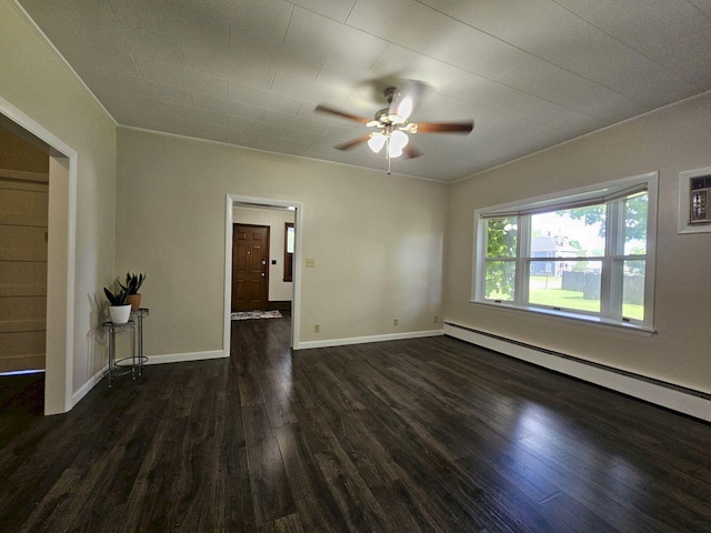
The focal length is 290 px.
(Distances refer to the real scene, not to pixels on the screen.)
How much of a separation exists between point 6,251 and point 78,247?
3.80 ft

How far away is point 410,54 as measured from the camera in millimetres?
1972

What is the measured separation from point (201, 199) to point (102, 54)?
1.64m

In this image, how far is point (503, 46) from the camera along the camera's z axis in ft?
6.14

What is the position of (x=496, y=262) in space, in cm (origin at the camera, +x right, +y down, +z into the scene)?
(224, -6, 456)

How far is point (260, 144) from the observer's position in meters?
3.63

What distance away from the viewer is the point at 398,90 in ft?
7.75

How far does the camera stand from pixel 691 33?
5.71 ft

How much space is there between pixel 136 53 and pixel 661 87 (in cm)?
402

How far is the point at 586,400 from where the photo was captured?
273cm

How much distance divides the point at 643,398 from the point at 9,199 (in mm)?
6423

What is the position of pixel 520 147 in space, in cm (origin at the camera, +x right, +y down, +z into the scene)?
(204, -148, 353)

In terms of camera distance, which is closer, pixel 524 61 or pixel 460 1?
pixel 460 1

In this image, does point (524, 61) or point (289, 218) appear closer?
point (524, 61)

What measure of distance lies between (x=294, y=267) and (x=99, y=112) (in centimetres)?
255

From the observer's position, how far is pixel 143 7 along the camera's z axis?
1.66m

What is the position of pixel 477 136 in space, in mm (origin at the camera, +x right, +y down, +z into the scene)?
(1373, -1473, 3221)

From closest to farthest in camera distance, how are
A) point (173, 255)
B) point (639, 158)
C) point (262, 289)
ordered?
point (639, 158)
point (173, 255)
point (262, 289)

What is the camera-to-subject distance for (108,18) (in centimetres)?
174

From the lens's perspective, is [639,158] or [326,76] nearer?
[326,76]

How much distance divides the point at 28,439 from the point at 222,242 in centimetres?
232

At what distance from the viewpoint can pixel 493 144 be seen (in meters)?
3.46

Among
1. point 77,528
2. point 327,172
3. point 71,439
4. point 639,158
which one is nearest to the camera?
point 77,528
